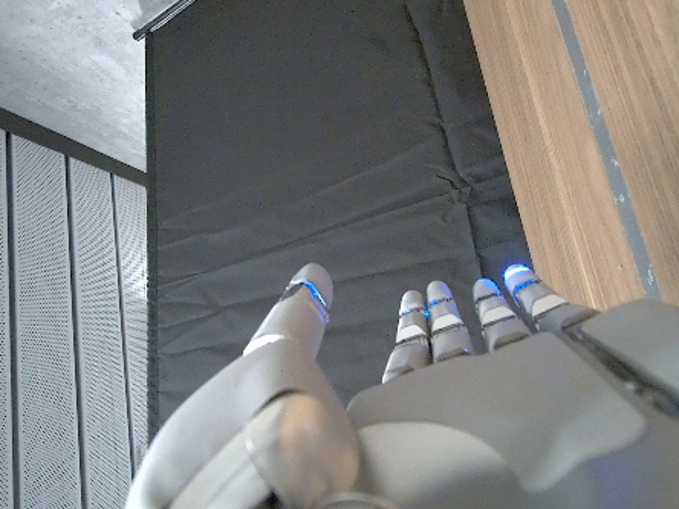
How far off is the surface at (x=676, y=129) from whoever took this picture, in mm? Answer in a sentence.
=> In this image, the depth of the surface at (x=676, y=129) is roughly 160 mm.
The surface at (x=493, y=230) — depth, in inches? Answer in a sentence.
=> The z-distance from the camera to the surface at (x=493, y=230) is 22.1 in.
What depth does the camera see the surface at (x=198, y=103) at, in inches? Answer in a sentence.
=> The distance from the camera to the surface at (x=198, y=103) is 37.0 in.
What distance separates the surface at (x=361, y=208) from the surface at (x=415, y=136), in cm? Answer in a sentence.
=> The surface at (x=361, y=208) and the surface at (x=415, y=136) sit about 16.2 cm from each other.
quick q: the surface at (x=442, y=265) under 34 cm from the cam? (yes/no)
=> no
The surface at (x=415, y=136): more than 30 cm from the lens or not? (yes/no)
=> yes
